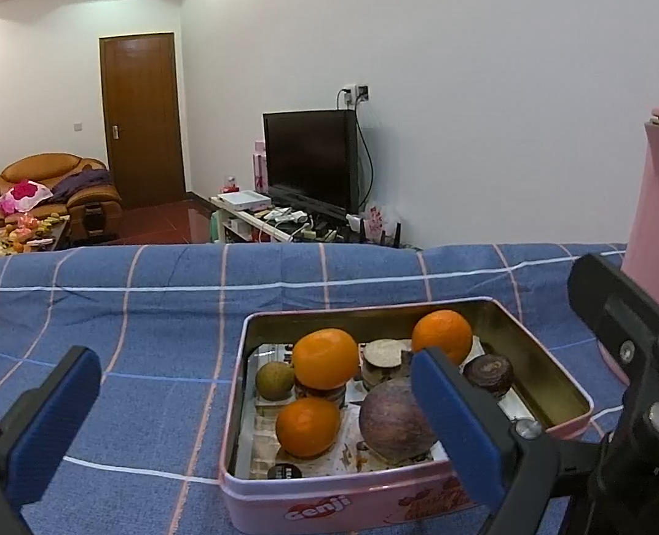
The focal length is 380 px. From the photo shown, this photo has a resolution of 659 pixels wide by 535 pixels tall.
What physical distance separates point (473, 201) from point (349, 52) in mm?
916

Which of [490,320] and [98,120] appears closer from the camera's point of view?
[490,320]

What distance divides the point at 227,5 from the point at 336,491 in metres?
3.293

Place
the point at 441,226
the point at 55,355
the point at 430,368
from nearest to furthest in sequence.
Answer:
the point at 430,368 < the point at 55,355 < the point at 441,226

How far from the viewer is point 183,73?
12.260 ft

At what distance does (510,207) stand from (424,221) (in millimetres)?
408

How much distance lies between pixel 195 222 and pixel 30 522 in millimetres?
3604

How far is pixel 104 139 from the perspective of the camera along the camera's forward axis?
347.0 centimetres

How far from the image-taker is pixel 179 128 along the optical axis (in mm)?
3978

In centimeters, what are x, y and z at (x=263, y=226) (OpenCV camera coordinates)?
(-31.8, -19.6, 179.5)

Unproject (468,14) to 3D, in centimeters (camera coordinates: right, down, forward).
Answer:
(53.0, -83.9, 102.2)

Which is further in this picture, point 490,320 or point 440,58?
point 440,58

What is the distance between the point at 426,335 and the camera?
0.262 metres

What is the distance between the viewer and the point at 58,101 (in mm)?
2993

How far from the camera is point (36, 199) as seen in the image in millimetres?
2509

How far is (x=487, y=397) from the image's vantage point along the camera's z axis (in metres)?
0.087

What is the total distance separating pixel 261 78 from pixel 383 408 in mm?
2549

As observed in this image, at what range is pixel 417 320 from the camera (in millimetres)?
290

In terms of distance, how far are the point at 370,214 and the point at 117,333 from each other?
54.70 inches

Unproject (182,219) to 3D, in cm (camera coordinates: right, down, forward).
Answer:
(-147.4, -48.2, 358.2)

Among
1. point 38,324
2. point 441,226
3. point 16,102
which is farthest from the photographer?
point 16,102

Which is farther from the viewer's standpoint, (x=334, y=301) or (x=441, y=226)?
(x=441, y=226)

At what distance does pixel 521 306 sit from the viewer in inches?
12.66
